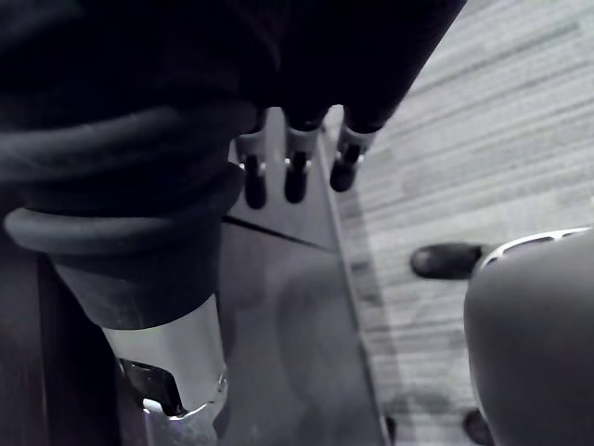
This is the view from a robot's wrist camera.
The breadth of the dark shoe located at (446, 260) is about 6.6 centimetres.
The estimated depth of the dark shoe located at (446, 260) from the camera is 52.2 centimetres.
